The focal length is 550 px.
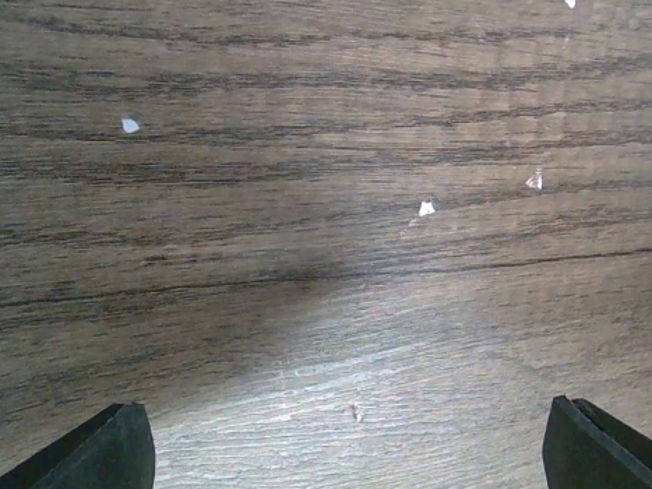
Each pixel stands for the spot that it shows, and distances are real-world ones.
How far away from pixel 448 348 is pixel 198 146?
8.0cm

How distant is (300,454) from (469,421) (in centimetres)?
4.8

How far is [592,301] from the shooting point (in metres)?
0.156

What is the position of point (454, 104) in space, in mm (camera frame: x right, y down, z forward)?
(31, -34, 131)

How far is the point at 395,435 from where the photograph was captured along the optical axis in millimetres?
139

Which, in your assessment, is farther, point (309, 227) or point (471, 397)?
point (471, 397)

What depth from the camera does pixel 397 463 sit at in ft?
0.462

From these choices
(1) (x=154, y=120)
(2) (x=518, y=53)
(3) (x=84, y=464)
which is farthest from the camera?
(2) (x=518, y=53)

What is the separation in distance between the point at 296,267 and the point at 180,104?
1.66 inches

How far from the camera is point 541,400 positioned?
15.5 centimetres

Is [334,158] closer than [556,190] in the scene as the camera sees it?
Yes

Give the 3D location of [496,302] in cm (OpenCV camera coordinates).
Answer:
(4.5, 1.5, 14.4)

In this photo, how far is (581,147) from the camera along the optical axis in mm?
146

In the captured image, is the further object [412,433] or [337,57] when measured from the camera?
[412,433]

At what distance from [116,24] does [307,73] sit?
3.9cm

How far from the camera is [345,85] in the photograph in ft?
0.395

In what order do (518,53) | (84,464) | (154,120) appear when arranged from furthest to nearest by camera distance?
1. (518,53)
2. (154,120)
3. (84,464)

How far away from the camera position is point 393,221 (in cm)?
13.0

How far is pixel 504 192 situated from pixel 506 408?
0.060m

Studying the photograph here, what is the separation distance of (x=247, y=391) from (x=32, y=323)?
0.046 metres

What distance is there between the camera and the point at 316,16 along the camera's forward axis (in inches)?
4.56

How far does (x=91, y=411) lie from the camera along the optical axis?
4.43 inches

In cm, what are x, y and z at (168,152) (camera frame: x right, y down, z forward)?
(-3.1, -1.8, 11.0)
